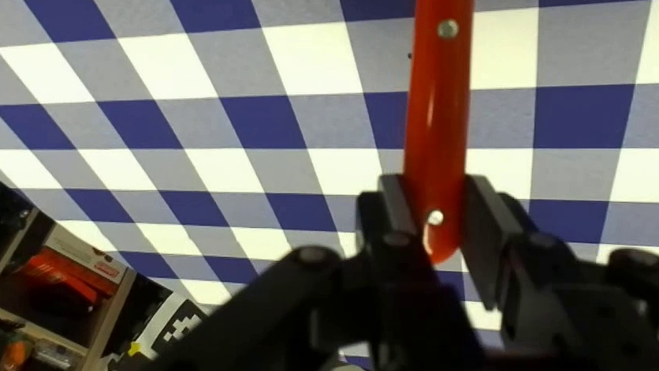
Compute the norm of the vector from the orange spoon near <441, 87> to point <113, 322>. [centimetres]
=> It comes to 192.4 cm.
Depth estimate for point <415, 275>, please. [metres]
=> That's 0.116 m.
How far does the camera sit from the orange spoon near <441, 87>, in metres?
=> Depth: 0.153 m.
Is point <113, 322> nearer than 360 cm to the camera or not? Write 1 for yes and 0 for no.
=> 1
